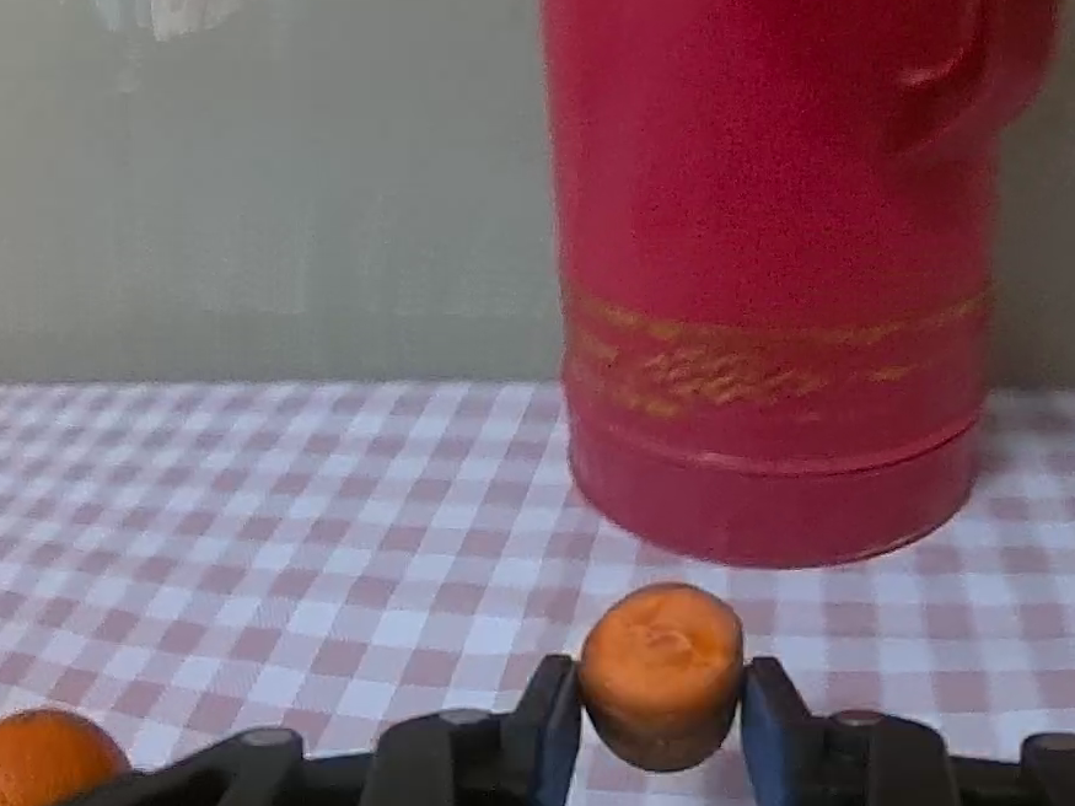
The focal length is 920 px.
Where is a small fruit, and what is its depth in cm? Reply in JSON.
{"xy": [660, 667], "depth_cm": 12.9}
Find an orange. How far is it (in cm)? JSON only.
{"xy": [32, 762], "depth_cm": 14.9}
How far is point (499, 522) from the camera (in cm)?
31.3
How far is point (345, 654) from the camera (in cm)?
25.7
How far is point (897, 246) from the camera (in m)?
0.242
